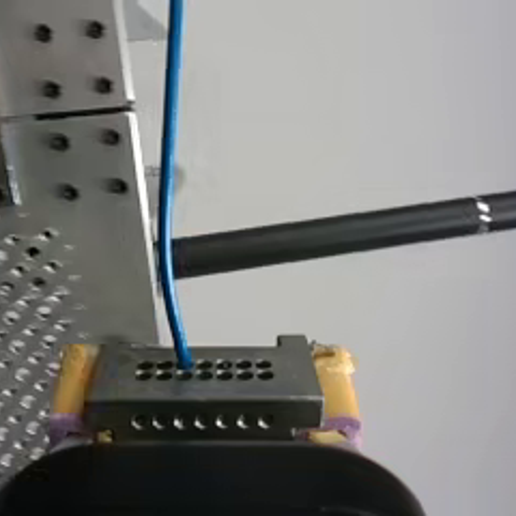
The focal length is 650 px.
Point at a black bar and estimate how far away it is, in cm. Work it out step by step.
Position in the image: (254, 248)
Edge pixels: (411, 207), (416, 241)
Apparent span = √((416 - 411)² + (241 - 207)²) = 34 px
Physical span ≈ 2.5 cm
Depth = focal length × physical span / apparent span = 650 × 2.5 / 34 = 47.8 cm
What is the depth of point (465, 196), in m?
0.482
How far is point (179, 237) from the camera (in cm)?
44.4
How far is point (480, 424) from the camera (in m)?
0.536
